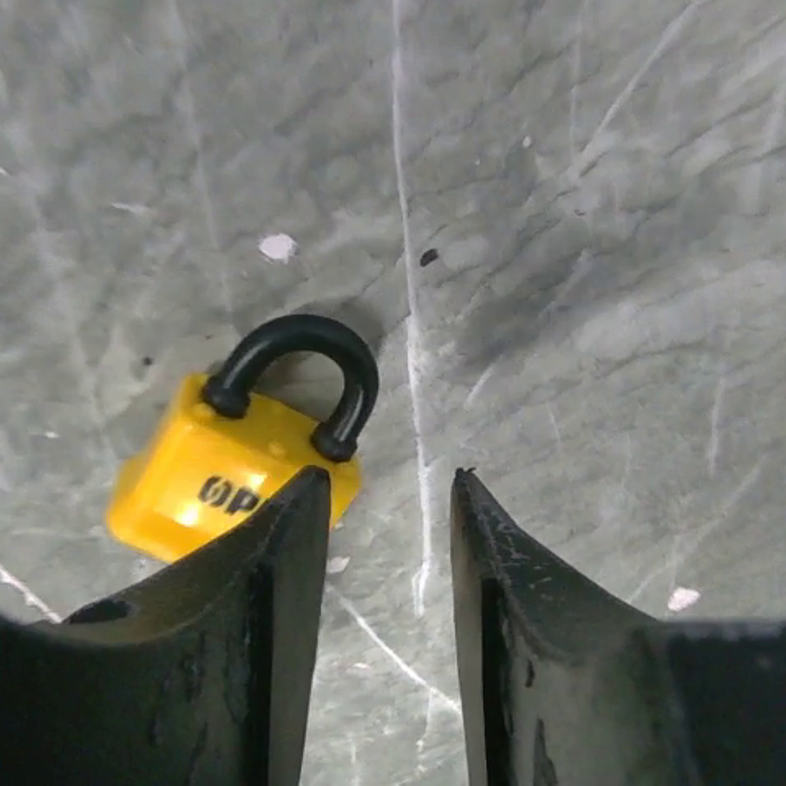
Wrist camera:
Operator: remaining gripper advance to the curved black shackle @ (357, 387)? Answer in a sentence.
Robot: The forward offset of the curved black shackle @ (357, 387) from the gripper's fingertips along the approach axis is 21 millimeters.
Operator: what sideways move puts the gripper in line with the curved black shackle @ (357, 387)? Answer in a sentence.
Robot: Lining my fingers up with the curved black shackle @ (357, 387) takes a sideways move of 8 millimeters to the left.
